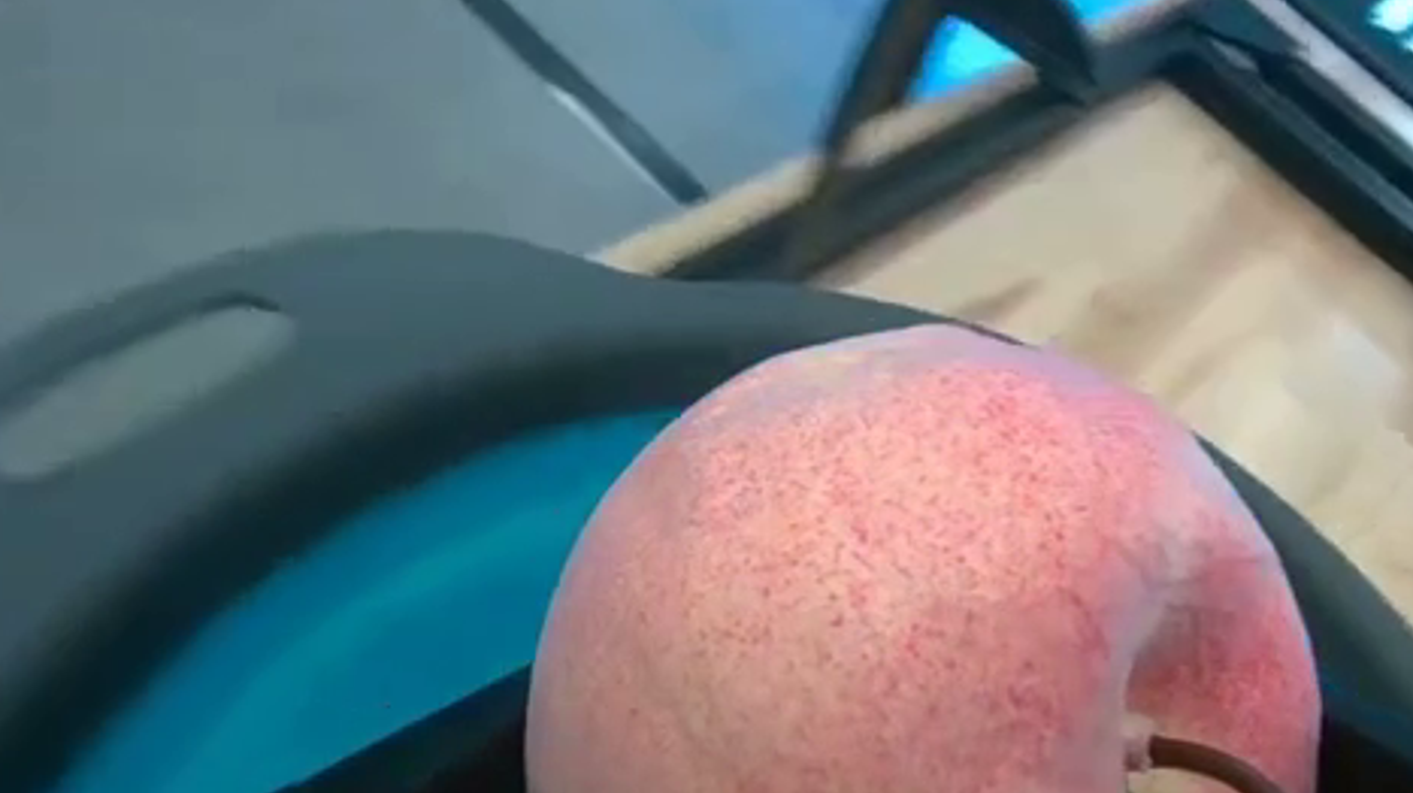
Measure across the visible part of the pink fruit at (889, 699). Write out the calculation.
Actual span ≈ 6.8 cm
Edges: (531, 699), (1317, 699)
Apparent span = 1317 − 531 = 786 px
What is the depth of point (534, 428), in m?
0.128
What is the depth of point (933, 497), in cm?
7.5
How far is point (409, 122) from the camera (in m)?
1.372
